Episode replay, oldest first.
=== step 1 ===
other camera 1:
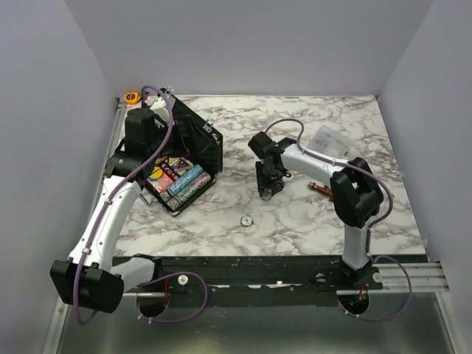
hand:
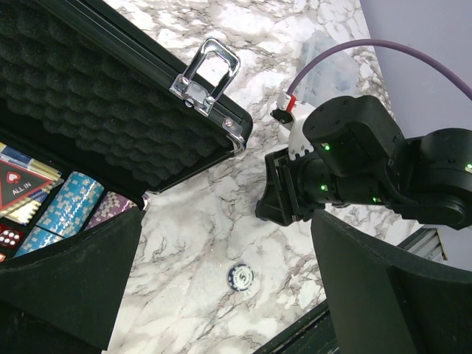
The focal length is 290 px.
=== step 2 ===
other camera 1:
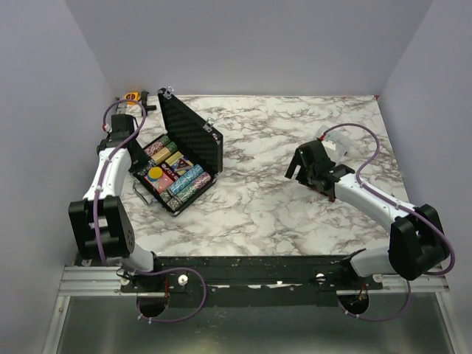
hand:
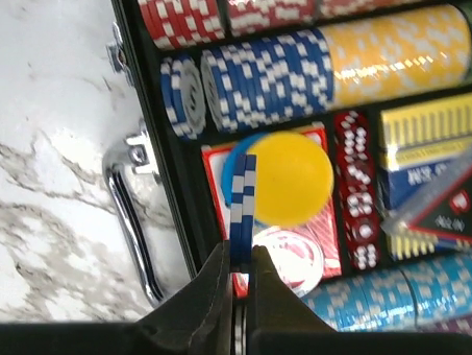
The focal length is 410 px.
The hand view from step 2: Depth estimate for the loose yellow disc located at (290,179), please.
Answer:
Roughly 8.1in.
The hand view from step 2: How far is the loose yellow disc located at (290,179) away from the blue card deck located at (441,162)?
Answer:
Roughly 3.5in.
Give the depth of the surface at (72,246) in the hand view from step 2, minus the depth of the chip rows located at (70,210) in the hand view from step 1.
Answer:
-2.1in.
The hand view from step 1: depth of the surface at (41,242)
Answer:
Roughly 11.4in.
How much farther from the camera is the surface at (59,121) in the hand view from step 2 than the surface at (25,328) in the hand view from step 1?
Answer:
6.3in.
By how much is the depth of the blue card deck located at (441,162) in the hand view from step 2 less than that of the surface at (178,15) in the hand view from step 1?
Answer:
9.6in.
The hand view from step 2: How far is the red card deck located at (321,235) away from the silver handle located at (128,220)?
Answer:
Roughly 4.5in.
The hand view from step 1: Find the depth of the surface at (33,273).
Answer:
Roughly 2.9in.
